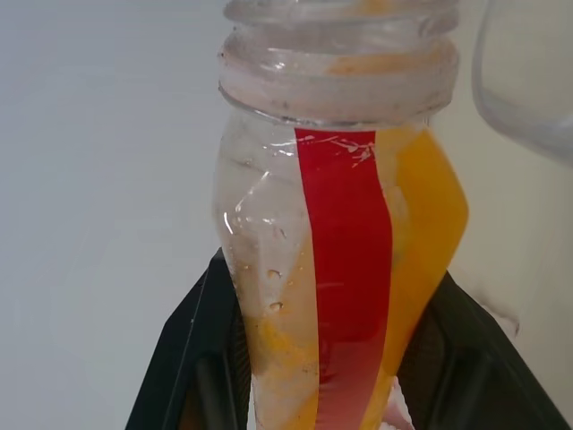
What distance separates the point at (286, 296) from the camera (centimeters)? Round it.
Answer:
Around 6 centimeters.
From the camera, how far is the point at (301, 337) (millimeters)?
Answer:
Depth: 65 millimeters.
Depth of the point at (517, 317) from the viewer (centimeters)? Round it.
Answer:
Looks like 25 centimeters.
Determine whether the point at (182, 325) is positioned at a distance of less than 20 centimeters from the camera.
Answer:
yes
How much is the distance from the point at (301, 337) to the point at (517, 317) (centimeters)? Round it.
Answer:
About 25 centimeters.
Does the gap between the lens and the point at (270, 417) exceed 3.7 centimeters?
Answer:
yes
